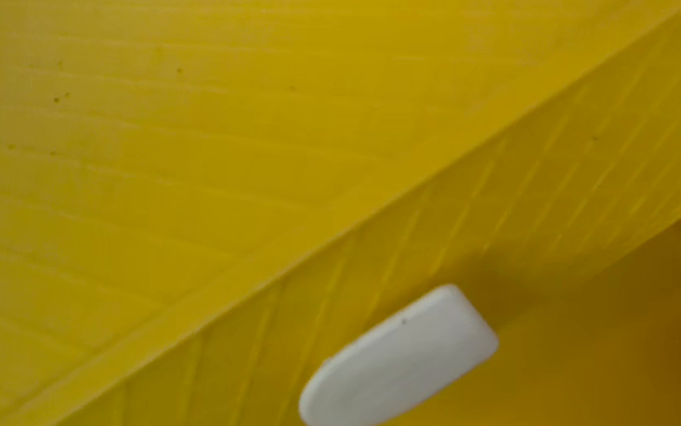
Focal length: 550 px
Please report the distance between the lens and pixel (318, 157).
1. 5.2 cm
2. 9.7 cm
3. 18.0 cm
4. 33.4 cm
2.
Please report the distance between the lens and pixel (96, 416).
1. 19.6 cm
2. 9.7 cm
2.
Please report the distance between the lens and pixel (240, 382).
1. 10.4 cm
2. 5.3 cm
1.
